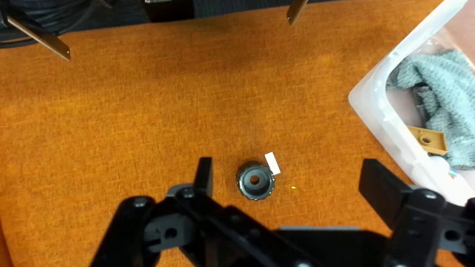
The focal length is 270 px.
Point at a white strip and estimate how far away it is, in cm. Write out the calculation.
Pixel: (269, 156)
Edge pixels: (268, 153), (276, 174)
Size in pixels = √((276 - 268)² + (174 - 153)²) = 22 px
Actual size ≈ 3.7 cm
Depth = focal length · actual size / size in pixels = 270 · 3.7 / 22 = 45.4 cm
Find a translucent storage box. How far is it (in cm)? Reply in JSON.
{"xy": [383, 106], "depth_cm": 31.1}
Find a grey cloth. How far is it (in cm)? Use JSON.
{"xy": [434, 73], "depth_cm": 38.5}
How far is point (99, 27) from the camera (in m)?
0.43
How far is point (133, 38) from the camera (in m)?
0.43
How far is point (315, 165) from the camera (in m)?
0.45
